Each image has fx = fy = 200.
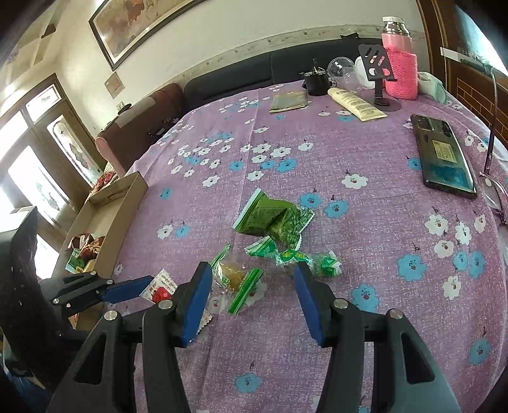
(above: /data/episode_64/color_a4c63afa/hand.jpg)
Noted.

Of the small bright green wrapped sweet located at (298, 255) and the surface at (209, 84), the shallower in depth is the small bright green wrapped sweet located at (298, 255).
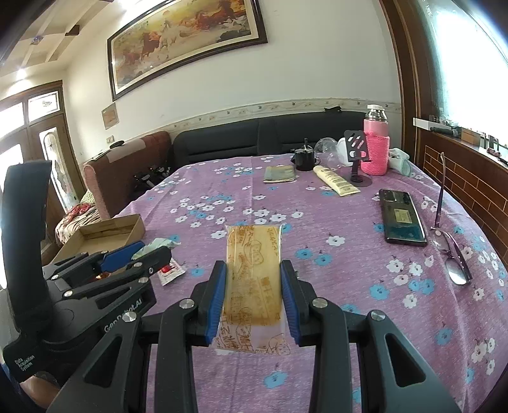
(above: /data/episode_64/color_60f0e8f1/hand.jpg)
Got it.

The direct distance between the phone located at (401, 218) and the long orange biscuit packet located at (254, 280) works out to 294 mm.
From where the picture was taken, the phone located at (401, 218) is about 262 mm away.
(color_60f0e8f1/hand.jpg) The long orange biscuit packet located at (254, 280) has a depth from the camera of 112 mm.
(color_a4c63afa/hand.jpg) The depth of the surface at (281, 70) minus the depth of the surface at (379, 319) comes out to 1014 mm.
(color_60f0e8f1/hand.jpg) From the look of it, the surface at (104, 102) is 1658 mm from the camera.
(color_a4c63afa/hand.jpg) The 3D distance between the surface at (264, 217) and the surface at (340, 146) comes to 150 mm.
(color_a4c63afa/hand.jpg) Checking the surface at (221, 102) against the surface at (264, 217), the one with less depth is the surface at (264, 217).
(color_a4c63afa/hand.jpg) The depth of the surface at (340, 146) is 222 mm.
